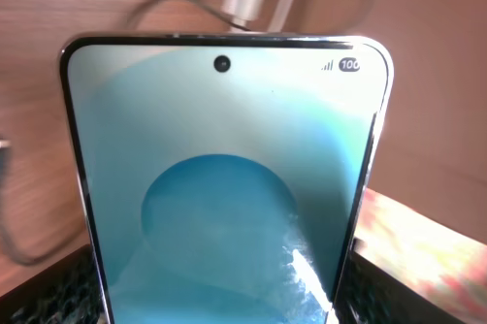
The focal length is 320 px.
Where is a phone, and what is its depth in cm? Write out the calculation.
Location: (225, 123)
Edges: (79, 178), (367, 178)
Size in the image = 367 − 79 = 288 px
True size ≈ 7.3 cm
Distance = focal length × true size / size in the image = 320 × 7.3 / 288 = 8.1 cm
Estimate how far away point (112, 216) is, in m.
0.085
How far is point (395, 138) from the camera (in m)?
0.772
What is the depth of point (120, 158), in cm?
7.8
